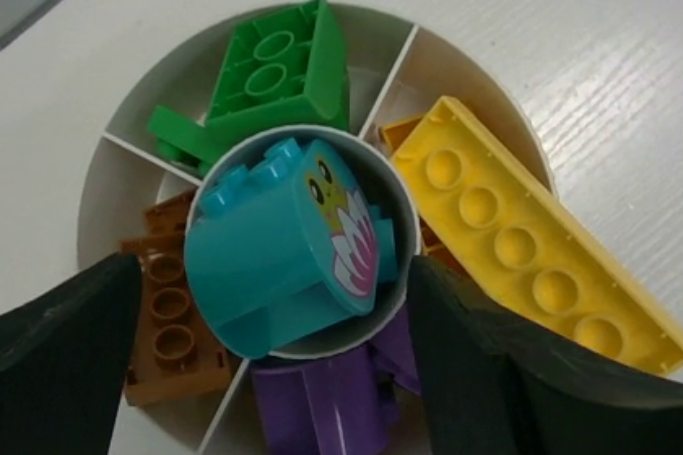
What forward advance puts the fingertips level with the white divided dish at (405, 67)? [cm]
about 7.4cm
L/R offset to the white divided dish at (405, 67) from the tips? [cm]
right: 4.0cm
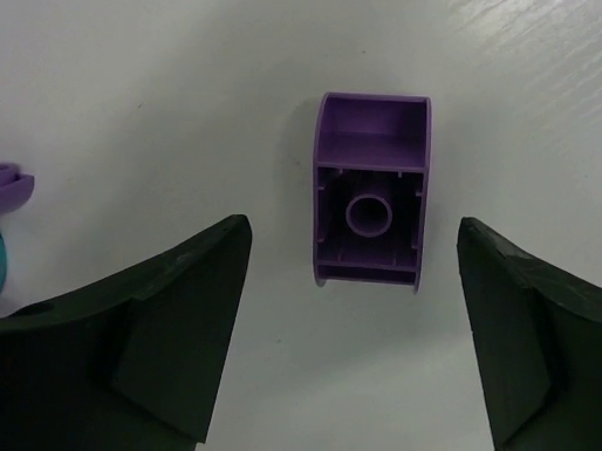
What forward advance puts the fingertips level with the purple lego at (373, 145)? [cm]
about 1.1cm
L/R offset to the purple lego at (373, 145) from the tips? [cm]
right: 0.7cm
